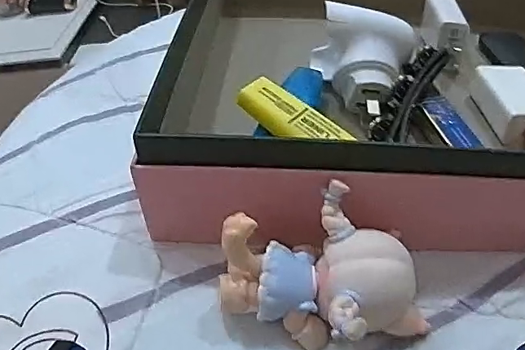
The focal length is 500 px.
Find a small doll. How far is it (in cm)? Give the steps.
Position in the image: (360, 286)
Opposite edges: (220, 283), (409, 252)
Size in pixels = √((409 - 220)² + (283 - 252)²) = 192 px
Physical size ≈ 7.2 cm
Distance = focal length · physical size / size in pixels = 500 · 7.2 / 192 = 18.8 cm
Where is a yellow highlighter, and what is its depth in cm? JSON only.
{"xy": [266, 102], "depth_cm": 24.2}
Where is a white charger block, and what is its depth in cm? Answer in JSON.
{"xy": [510, 98], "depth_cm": 27.1}
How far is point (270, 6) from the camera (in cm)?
37.2
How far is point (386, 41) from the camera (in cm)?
26.9
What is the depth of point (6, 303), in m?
0.192
